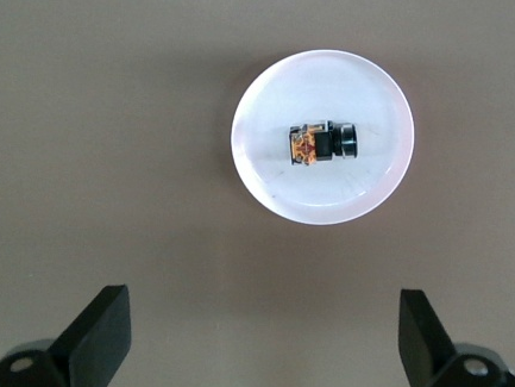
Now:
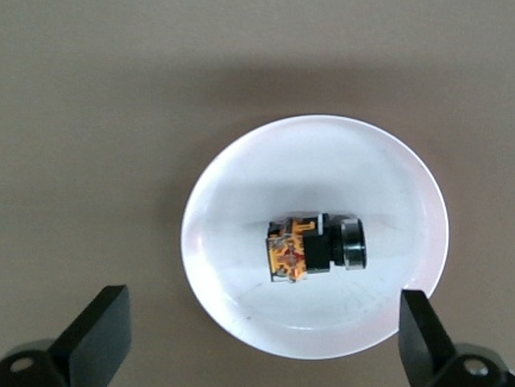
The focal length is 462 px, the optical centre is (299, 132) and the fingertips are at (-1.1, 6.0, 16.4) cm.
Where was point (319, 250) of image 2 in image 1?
[325, 143]
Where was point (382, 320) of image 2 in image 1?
[366, 201]
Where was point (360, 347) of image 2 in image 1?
[351, 217]
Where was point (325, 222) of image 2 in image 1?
[329, 125]
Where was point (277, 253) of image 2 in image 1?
[296, 144]
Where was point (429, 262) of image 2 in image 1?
[400, 159]
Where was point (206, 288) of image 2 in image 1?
[246, 172]
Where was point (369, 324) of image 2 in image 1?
[357, 203]
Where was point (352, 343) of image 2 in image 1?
[345, 214]
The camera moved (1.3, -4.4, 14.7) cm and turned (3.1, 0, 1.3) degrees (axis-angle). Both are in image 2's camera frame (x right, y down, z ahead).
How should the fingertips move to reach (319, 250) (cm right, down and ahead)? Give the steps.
Same point in image 1: (325, 143)
Lens distortion: small
With the camera's turn undone = (325, 143) rotated by (-3.1, 0, -1.3) degrees = (326, 167)
Parallax in y = 167 − 250 = -83 px
Pixels from centre = 167 − 132 = 35 px
Depth = (focal length × move down − pixels from centre × move ahead) / parallax = (462 × (-4.4) − 35 × 14.7) / (-83) = (-2032.8 − 514.5) / (-83) = -2547.3 / (-83) = 30.7 cm
Right of the camera = (x − centre x) × depth / focal length = (319 − 299) × 30.7 / 462 = 1.3 cm
Down from the camera = (y − centre y) × depth / focal length = (250 − 132) × 30.7 / 462 = 7.8 cm
From the fingertips = (right, down, depth) − fingertips = (1.3, 7.8, 30.7) − (-1.1, 6.0, 16.4) = (2.4, 1.8, 14.3) cm
Between the fingers? no
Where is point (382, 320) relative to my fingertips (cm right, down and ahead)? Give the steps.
Same point in image 1: (366, 201)
Lens distortion: small
With the camera's turn undone = (366, 201) rotated by (-3.1, 0, -1.3) degrees = (368, 225)
Parallax in y = 225 − 320 = -95 px
Pixels from centre = 225 − 132 = 93 px
Depth = (focal length × move down − pixels from centre × move ahead) / parallax = (462 × (-4.4) − 93 × 14.7) / (-95) = (-2032.8 − 1367.1) / (-95) = -3399.9 / (-95) = 35.8 cm
Right of the camera = (x − centre x) × depth / focal length = (382 − 299) × 35.8 / 462 = 6.4 cm
Down from the camera = (y − centre y) × depth / focal length = (320 − 132) × 35.8 / 462 = 14.6 cm
From the fingertips = (right, down, depth) − fingertips = (6.4, 14.6, 35.8) − (-1.1, 6.0, 16.4) = (7.5, 8.6, 19.4) cm
Between the fingers? no
